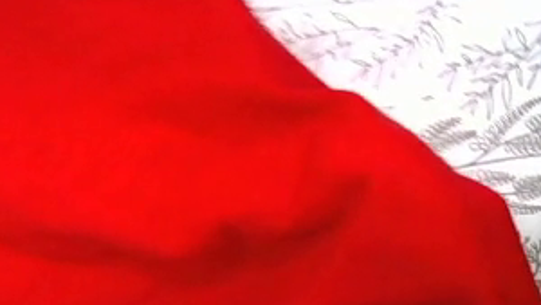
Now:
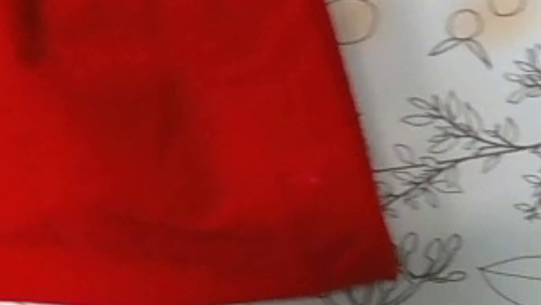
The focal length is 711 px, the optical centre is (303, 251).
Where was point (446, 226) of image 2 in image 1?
out of view
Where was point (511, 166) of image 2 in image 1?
out of view
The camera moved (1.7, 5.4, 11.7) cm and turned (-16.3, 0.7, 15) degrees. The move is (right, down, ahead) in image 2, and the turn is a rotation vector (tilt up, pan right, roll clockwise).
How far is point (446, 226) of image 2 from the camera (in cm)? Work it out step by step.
Match in image 1: out of view, so can't triangulate
Depth by eye ≈ 15.2 cm
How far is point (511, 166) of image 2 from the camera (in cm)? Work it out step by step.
Match in image 1: out of view, so can't triangulate
Depth by eye ≈ 14.6 cm
